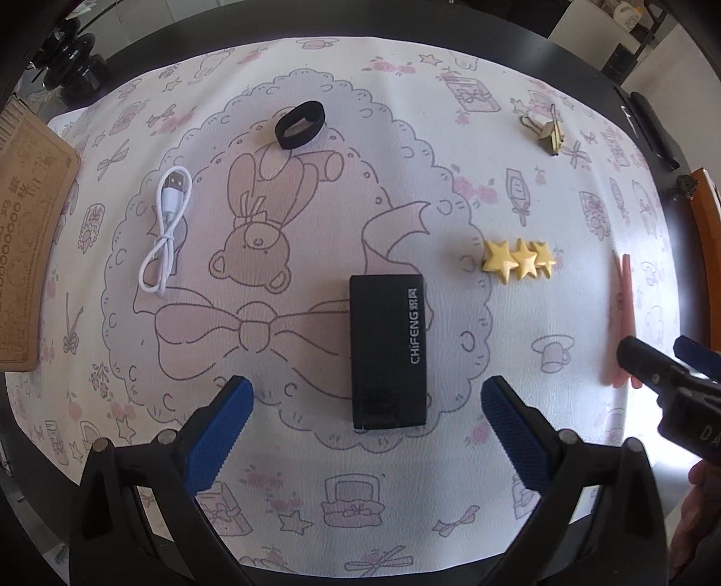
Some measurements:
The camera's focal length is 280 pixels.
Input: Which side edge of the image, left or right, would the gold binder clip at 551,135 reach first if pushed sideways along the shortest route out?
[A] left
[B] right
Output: B
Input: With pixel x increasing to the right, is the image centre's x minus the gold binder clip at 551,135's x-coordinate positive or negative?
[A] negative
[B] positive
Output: A
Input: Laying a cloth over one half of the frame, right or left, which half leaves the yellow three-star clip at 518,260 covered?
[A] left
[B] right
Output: B
